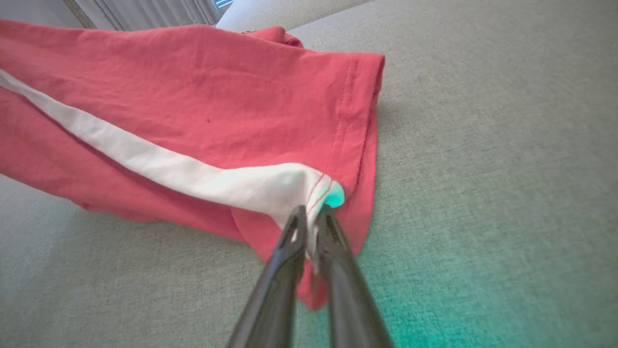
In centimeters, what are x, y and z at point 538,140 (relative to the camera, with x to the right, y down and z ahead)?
(11.3, -2.6, 11.3)

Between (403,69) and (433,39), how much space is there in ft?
0.157

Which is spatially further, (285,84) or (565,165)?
(285,84)

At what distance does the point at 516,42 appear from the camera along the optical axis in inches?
6.26

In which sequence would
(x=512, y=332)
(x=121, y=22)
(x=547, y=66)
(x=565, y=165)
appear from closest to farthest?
(x=512, y=332), (x=565, y=165), (x=547, y=66), (x=121, y=22)

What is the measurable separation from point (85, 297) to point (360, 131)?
196 mm

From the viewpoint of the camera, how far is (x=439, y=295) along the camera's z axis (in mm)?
93

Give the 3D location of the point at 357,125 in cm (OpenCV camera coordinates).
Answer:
(2.7, -3.8, 13.5)

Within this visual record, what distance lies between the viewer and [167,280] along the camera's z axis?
0.132 m

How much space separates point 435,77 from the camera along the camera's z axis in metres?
0.159

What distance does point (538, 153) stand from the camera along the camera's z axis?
110 millimetres

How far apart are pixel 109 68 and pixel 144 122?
0.066 meters

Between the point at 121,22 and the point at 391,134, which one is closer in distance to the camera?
the point at 391,134

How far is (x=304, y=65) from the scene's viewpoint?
149 millimetres

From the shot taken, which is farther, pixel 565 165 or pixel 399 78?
pixel 399 78

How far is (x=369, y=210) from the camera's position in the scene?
0.118 m

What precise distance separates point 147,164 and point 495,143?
0.188m

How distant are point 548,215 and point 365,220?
76 mm

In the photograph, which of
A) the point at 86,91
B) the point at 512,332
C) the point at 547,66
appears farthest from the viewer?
the point at 86,91

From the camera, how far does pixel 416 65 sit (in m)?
0.172

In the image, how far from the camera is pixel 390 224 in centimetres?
11.4

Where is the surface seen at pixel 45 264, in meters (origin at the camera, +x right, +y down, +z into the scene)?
(-0.198, 0.053, 0.168)

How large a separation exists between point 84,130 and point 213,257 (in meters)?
0.117
